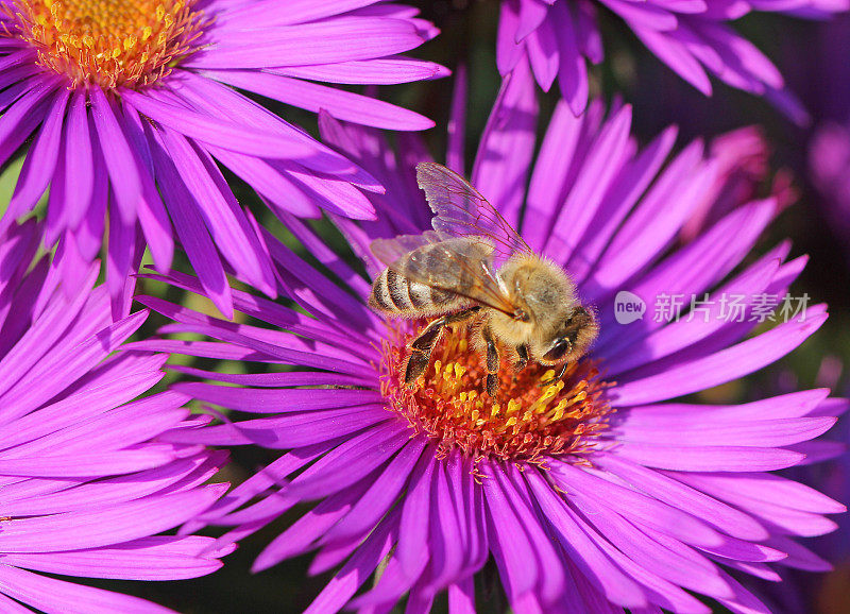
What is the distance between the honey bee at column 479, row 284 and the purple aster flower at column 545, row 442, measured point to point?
The distance is about 0.5 inches.

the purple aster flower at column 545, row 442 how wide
About 1.5 inches.

